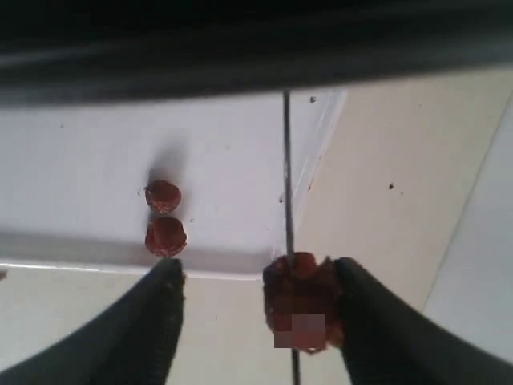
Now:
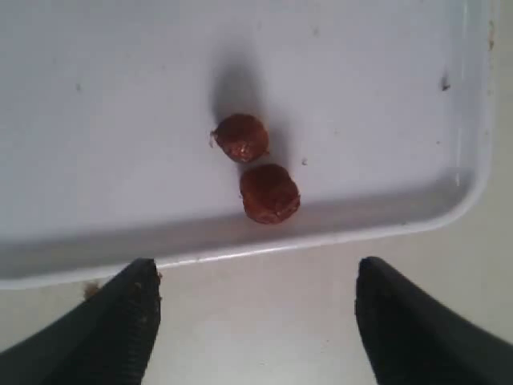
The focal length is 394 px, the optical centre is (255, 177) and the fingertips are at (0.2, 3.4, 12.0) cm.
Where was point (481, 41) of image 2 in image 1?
[305, 184]
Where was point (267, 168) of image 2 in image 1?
[172, 220]
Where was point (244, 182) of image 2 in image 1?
[153, 225]
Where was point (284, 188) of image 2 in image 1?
[178, 236]
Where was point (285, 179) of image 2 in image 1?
[180, 230]
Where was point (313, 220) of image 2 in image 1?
[189, 260]
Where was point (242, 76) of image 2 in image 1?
[173, 158]
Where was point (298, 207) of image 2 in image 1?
[182, 250]
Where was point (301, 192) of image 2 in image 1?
[187, 241]
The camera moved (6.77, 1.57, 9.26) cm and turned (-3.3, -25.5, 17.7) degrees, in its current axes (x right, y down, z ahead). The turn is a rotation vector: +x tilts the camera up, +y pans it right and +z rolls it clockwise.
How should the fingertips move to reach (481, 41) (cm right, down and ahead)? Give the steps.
In image 1: (305, 184)
Lens distortion: small
With the camera's turn undone = (305, 184) rotated by (3.3, 25.5, -17.7) degrees = (501, 112)
Parallax in y = 112 - 41 = 71 px
Pixels from centre = 112 - 177 = -65 px
Depth = (focal length * move down - pixels from centre * move ahead) / parallax = (394 * 1.57 - (-65) * 9.26) / 71 = (618.58 - (-601.9)) / 71 = 1220.48 / 71 = 17.2 cm
Right of the camera = (x - centre x) * depth / focal length = (481 - 255) * 17.2 / 394 = 9.9 cm
Down from the camera = (y - centre y) * depth / focal length = (41 - 177) * 17.2 / 394 = -5.9 cm
From the fingertips = (right, down, depth) - fingertips = (9.9, -5.9, 17.2) - (0.2, 3.4, 12.0) = (9.7, -9.3, 5.2) cm
Between the fingers? no
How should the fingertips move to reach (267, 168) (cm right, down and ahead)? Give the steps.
In image 1: (172, 220)
Lens distortion: small
With the camera's turn undone = (172, 220) rotated by (3.3, 25.5, -17.7) degrees = (361, 193)
Parallax in x = 361 - 267 = 94 px
Pixels from centre = 361 - 255 = 106 px
Depth = (focal length * move right - pixels from centre * move ahead) / parallax = (394 * 6.77 - 106 * 9.26) / 94 = (2667.38 - 981.56) / 94 = 1685.82 / 94 = 17.9 cm
Right of the camera = (x - centre x) * depth / focal length = (267 - 255) * 17.9 / 394 = 0.5 cm
Down from the camera = (y - centre y) * depth / focal length = (168 - 177) * 17.9 / 394 = -0.4 cm
From the fingertips = (right, down, depth) - fingertips = (0.5, -0.4, 17.9) - (0.2, 3.4, 12.0) = (0.3, -3.8, 5.9) cm
Between the fingers? no
